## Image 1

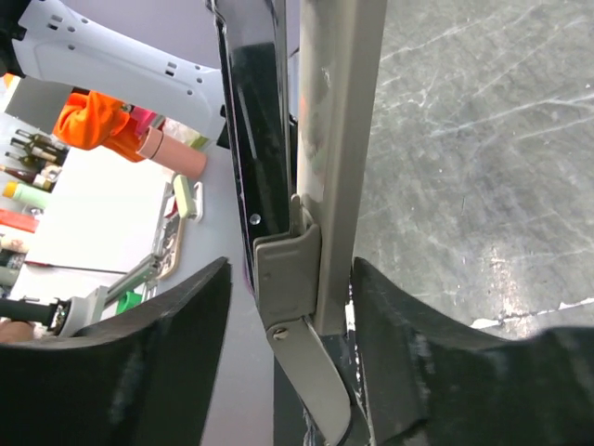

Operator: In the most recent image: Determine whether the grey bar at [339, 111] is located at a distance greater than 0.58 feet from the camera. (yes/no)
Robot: No
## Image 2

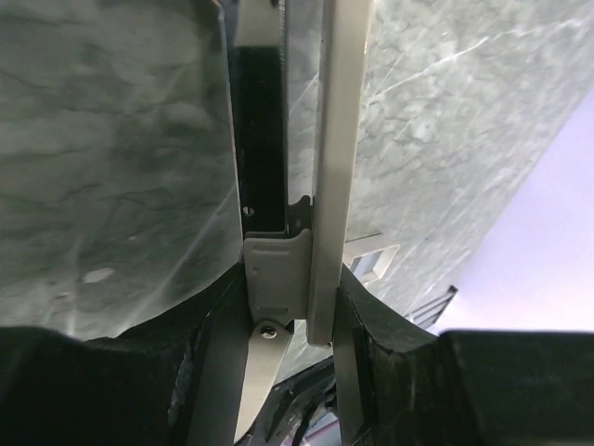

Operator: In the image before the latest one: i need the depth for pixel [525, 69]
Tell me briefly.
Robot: Estimated at 1 foot.
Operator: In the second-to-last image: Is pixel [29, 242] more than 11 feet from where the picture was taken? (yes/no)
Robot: No
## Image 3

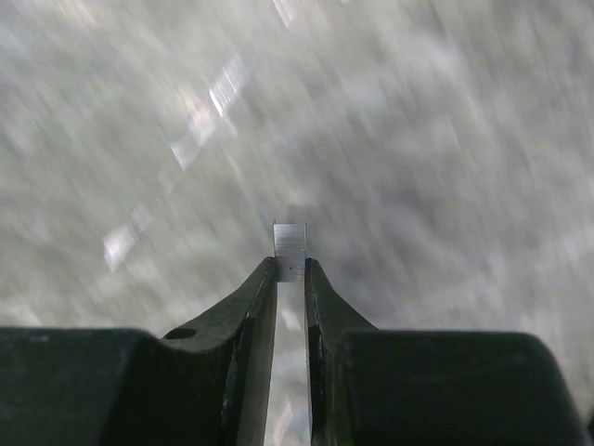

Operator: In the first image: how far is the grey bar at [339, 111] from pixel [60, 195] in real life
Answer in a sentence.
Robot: It comes to 8 feet.
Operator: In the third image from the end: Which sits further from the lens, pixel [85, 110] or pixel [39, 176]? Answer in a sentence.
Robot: Pixel [39, 176] is deeper.
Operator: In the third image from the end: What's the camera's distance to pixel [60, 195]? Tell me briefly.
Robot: Roughly 7 feet.
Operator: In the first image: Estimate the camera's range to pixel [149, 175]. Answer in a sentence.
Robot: It's 8 feet away.
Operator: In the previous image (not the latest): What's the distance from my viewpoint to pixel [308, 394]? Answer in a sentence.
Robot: It's 1 foot away.
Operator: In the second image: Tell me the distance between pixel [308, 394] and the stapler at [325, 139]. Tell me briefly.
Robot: Best guess: 1 foot.
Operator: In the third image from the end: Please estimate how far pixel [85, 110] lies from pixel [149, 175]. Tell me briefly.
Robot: Straight line: 4 feet.
